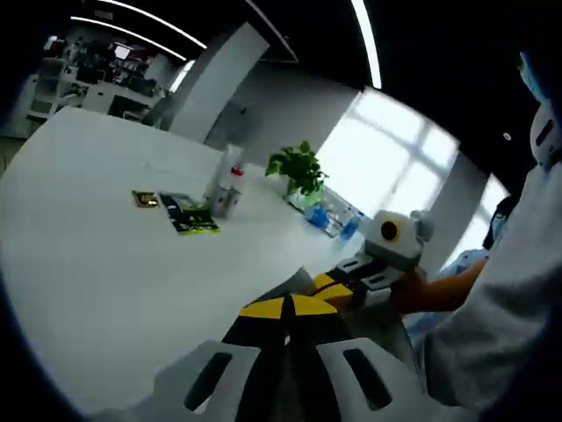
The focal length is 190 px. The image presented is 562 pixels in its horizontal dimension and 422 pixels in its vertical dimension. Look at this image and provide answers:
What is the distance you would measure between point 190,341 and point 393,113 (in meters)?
3.004

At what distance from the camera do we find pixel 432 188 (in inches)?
72.77

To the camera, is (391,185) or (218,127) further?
(218,127)

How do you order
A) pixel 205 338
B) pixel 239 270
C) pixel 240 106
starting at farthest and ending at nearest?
pixel 240 106, pixel 239 270, pixel 205 338

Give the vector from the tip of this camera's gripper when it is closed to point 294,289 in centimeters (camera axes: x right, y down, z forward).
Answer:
(1.1, 1.6, 2.3)

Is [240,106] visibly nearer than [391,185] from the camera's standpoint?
No

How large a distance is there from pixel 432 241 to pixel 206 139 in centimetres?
435.3

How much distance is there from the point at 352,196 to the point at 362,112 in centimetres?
129.3

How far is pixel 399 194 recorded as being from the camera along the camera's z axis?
2.074 meters

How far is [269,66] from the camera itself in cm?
299.4

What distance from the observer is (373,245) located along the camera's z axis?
8.49 inches

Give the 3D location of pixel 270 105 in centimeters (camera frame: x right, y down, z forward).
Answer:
(-23.4, -184.8, 291.3)

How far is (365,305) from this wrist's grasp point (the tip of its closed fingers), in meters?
0.100

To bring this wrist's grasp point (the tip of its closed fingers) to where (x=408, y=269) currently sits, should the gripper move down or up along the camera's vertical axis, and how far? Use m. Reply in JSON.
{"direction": "down", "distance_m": 0.022}

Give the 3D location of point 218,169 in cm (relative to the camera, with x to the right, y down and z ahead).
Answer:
(-16.3, -10.3, 43.2)

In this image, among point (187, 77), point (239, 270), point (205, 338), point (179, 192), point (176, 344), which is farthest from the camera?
point (187, 77)

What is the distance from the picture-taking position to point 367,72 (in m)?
2.100

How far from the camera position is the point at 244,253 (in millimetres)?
409

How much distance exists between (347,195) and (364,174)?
0.379m

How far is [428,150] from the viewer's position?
1859 mm

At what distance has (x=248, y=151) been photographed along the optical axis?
10.022 feet

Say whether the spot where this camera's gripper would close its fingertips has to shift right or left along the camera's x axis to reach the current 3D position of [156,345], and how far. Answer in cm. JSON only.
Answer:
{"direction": "left", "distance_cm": 14.1}

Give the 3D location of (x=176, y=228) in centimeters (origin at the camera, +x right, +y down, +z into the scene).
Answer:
(-21.8, 3.5, 32.9)

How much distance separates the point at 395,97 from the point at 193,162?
2.882 meters

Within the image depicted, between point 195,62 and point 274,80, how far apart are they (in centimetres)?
153.0

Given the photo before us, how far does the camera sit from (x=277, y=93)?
2.871 metres

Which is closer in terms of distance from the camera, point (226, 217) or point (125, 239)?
point (125, 239)
